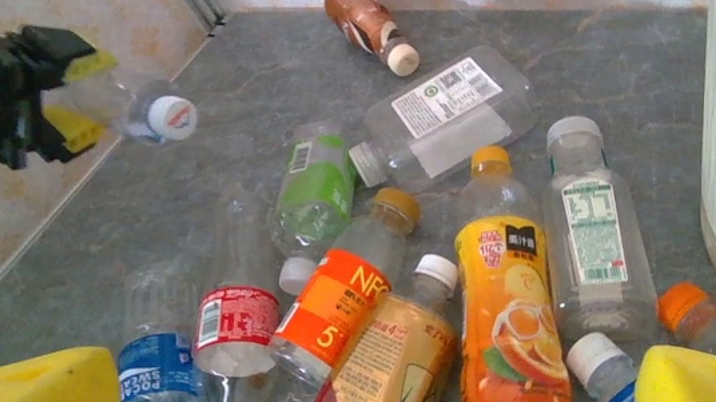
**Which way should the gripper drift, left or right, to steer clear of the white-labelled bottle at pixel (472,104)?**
left

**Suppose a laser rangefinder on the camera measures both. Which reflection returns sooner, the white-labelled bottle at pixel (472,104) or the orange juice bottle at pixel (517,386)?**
the orange juice bottle

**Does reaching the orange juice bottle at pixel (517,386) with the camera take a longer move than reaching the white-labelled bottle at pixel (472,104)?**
no

